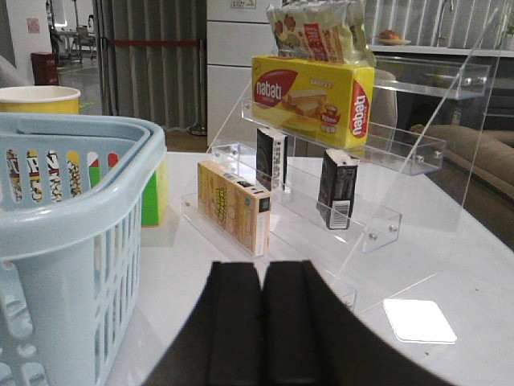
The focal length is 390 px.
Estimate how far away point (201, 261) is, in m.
0.50
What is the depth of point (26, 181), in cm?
39.2
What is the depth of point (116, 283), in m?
0.31
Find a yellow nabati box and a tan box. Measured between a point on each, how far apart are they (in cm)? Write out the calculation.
Yellow nabati box: pixel (318, 100), depth ≈ 48.6 cm
Tan box: pixel (233, 201), depth ≈ 51.9 cm
Difference across the image ≈ 16.4 cm
Depth difference = 51.9 − 48.6 = 3.3 cm
Straight-line distance = √(difference across the image² + depth difference²) = √(16.4² + 3.3²) = 16.7 cm
